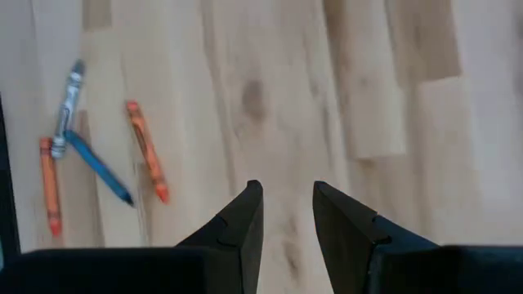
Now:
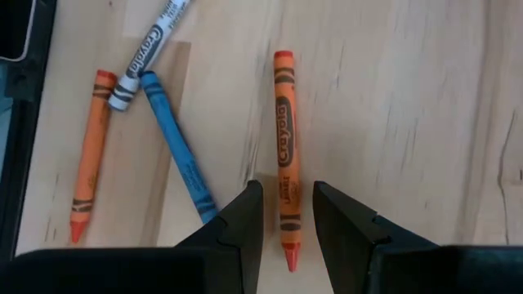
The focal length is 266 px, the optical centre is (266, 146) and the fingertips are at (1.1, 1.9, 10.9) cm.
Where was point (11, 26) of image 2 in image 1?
out of view
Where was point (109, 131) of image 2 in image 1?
[57, 172]
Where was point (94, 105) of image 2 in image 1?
[43, 160]
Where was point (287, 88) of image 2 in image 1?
[136, 120]
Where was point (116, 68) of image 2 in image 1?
[49, 134]
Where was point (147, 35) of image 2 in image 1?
[61, 111]
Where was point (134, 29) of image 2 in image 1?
[52, 109]
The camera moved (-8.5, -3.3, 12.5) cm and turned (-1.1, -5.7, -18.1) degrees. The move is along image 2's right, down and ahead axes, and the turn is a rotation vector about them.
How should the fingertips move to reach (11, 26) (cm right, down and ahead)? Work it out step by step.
Match in image 1: out of view, so can't triangulate
Depth by eye ≈ 13.8 cm
Right of the camera ≈ -13.4 cm
Down from the camera ≈ -6.3 cm
Offset = (right, down, depth) - fingertips = (-13.4, -6.3, 13.8) - (1.1, 1.9, 10.9) = (-14.5, -8.2, 2.9) cm
Between the fingers? no
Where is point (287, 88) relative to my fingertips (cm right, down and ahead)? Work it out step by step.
Match in image 1: (136, 120)
Lens distortion: small
Corrected for the turn = (136, 120) rotated by (1.1, 5.7, 18.1) degrees = (181, 82)
Shift in x = 181 - 287 = -106 px
Pixels from centre = 181 - 266 = -85 px
Depth = (focal length × move right - pixels from centre × move ahead) / shift = (266 × (-8.5) - (-85) × 12.5) / (-106) = (-2261 - (-1062.5)) / (-106) = -1198.5 / (-106) = 11.3 cm
Right of the camera = (x - centre x) × depth / focal length = (287 - 266) × 11.3 / 266 = 0.9 cm
Down from the camera = (y - centre y) × depth / focal length = (88 - 146) × 11.3 / 266 = -2.5 cm
Offset = (right, down, depth) - fingertips = (0.9, -2.5, 11.3) - (1.1, 1.9, 10.9) = (-0.2, -4.4, 0.4) cm
Between the fingers? no
